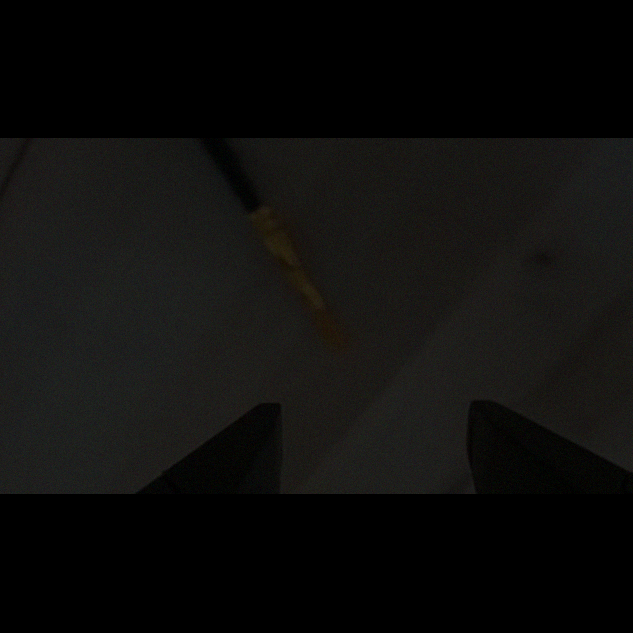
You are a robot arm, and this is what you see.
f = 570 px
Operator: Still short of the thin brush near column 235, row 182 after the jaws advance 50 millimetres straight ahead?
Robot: Nope.
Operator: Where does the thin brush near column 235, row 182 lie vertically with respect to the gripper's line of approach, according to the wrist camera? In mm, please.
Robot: Up: 44 millimetres.
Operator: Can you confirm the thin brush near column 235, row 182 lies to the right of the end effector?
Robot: Nope.
